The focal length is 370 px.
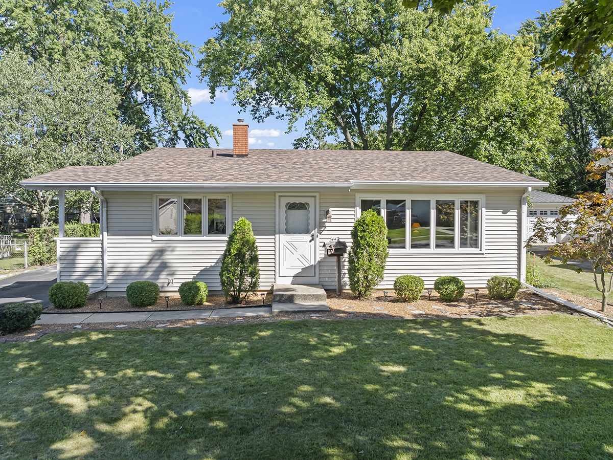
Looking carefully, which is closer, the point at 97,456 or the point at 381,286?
the point at 97,456

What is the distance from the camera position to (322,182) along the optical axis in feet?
29.4

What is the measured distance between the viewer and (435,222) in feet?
32.3

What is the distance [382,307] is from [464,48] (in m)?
16.1

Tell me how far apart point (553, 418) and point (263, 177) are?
757 centimetres

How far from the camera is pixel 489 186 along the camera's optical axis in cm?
943

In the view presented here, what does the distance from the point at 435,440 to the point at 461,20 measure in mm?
21051

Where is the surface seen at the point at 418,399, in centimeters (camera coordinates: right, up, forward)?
(126, -191, 416)

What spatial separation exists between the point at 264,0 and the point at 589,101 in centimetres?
2739

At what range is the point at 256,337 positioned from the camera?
6.21 meters

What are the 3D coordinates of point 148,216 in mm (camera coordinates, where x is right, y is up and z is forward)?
(-4040, 352, 9450)

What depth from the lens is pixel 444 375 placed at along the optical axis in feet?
15.7

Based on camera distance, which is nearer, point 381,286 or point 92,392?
point 92,392

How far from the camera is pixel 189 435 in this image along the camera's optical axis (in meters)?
3.51

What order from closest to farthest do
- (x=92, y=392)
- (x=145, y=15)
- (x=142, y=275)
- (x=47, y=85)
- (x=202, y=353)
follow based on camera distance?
1. (x=92, y=392)
2. (x=202, y=353)
3. (x=142, y=275)
4. (x=47, y=85)
5. (x=145, y=15)

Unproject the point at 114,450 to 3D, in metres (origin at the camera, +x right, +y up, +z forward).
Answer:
(-1.72, -1.97, 3.30)

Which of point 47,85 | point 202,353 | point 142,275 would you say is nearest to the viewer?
point 202,353

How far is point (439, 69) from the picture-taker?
1810 cm

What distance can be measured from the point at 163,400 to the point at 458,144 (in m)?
17.9

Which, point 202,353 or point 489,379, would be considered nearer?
point 489,379

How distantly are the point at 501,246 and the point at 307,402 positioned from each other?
810 centimetres

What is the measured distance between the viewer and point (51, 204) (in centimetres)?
2122

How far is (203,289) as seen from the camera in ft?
27.8
